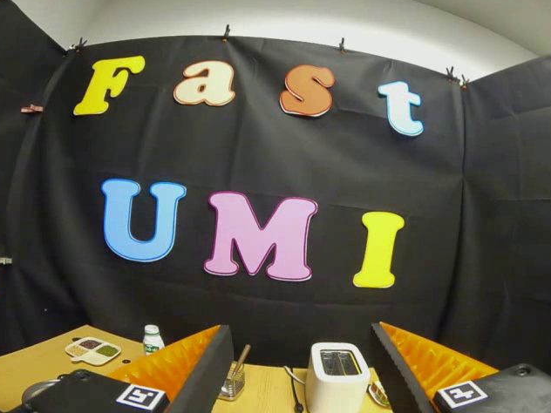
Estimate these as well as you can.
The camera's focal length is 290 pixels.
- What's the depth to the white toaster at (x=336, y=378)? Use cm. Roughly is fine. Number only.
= 48
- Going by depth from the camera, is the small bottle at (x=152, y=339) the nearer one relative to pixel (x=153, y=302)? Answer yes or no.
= yes
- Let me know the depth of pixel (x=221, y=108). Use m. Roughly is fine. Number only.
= 1.04
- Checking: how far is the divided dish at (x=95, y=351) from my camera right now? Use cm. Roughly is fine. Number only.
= 64
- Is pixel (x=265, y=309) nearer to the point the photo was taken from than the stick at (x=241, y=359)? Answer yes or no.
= no
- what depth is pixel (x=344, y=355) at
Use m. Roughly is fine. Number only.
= 0.60
